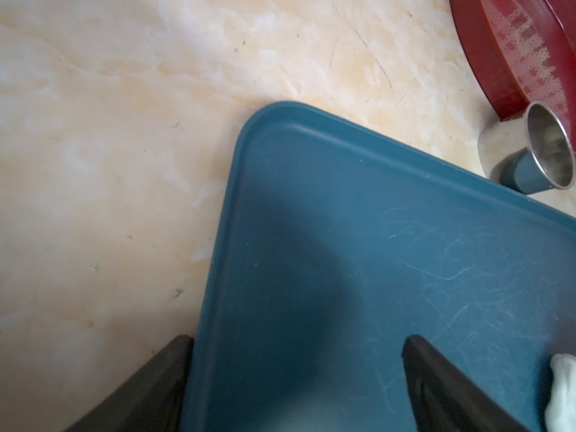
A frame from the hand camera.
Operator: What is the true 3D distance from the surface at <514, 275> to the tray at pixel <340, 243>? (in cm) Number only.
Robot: 15.4
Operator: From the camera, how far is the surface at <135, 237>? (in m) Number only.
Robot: 0.100
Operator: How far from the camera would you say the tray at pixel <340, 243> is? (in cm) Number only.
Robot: 13.0
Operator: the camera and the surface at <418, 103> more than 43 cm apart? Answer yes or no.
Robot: No
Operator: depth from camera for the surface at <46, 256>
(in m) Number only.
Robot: 0.089
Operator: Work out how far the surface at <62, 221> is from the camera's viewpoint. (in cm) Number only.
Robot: 9.3
